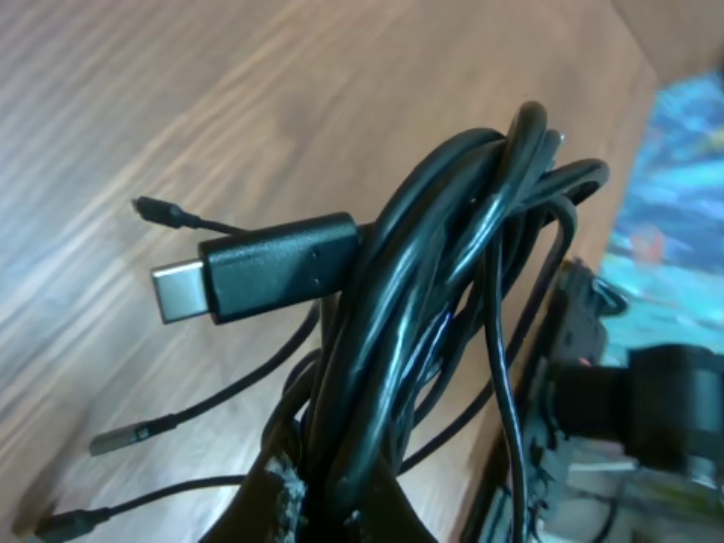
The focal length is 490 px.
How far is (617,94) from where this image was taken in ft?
2.157

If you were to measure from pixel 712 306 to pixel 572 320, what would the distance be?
778mm

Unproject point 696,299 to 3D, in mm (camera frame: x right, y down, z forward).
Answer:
(696, 58, 1060)

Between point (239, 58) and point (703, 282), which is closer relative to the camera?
point (239, 58)

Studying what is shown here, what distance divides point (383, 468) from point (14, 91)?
301 mm

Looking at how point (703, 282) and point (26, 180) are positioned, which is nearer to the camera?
point (26, 180)

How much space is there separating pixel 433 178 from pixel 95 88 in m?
0.276

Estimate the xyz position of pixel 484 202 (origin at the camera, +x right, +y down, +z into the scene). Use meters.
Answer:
(0.023, -0.013, 0.094)

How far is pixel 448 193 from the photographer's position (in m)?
0.090

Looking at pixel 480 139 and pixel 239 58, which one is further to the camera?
pixel 239 58

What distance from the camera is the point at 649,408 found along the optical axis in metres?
0.341

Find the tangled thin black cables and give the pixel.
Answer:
(421, 302)

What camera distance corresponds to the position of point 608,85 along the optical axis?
64.7cm

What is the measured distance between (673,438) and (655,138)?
26.18 inches

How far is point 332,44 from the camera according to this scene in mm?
396

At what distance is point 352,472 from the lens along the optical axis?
7.3cm

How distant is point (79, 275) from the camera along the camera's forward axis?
26.6 cm

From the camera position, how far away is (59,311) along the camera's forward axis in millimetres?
259
